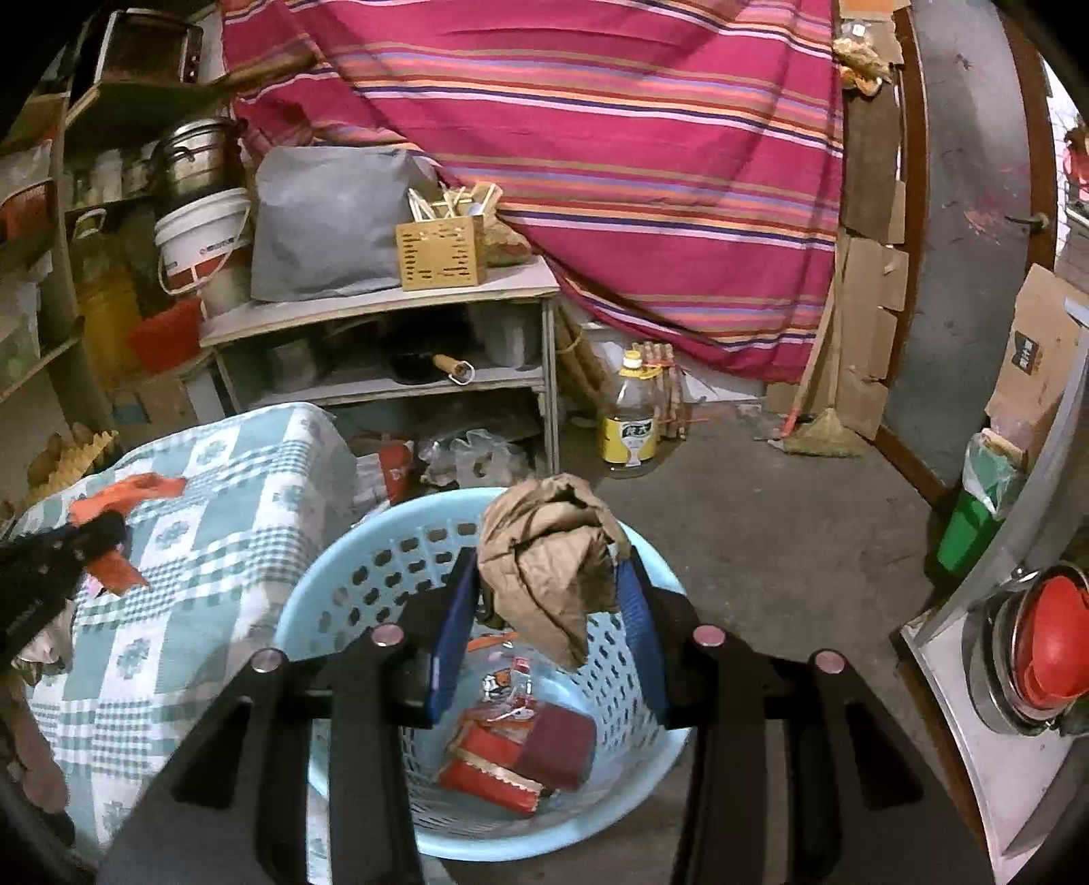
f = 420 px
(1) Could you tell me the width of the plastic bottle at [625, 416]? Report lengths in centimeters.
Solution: Roughly 15.0 cm.
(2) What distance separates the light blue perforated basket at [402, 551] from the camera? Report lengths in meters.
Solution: 0.297 m, roughly.
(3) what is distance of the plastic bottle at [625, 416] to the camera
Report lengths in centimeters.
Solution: That's 104.6 cm.
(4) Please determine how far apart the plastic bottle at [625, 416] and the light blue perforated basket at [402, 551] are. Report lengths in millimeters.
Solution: Close to 825 mm.
